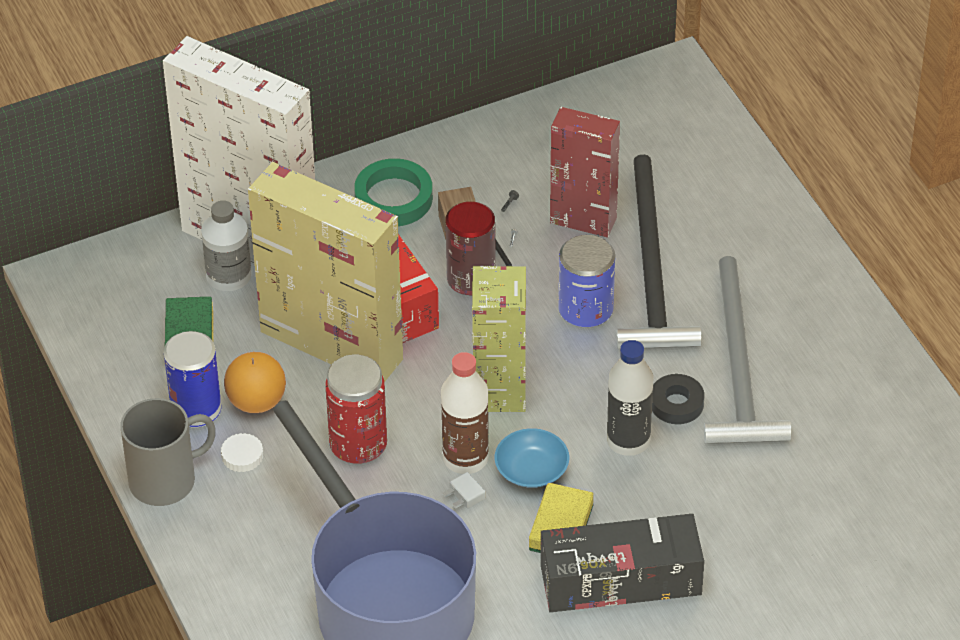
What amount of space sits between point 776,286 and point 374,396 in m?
0.619

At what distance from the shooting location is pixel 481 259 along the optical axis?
426.9 centimetres

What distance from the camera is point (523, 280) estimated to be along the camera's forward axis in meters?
4.062

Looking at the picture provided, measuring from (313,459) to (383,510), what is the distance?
10.7 cm

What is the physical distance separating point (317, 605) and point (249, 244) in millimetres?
625

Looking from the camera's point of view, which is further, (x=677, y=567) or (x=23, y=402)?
(x=23, y=402)

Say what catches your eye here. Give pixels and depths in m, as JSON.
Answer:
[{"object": "box", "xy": [621, 562], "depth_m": 3.933}]

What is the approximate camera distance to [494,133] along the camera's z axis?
4.526 meters

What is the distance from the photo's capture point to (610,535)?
396.1 centimetres

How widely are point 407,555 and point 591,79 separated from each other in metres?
0.892

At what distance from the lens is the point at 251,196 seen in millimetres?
4082

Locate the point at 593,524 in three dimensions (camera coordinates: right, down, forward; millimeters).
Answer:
(144, 259, 4062)

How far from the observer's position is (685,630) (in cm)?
395.2

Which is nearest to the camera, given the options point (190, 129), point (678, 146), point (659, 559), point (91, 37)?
point (659, 559)

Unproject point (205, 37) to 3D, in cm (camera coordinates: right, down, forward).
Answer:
(-51.1, -52.5, 597.0)

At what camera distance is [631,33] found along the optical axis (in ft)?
15.432

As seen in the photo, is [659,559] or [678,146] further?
[678,146]

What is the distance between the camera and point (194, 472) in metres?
4.124
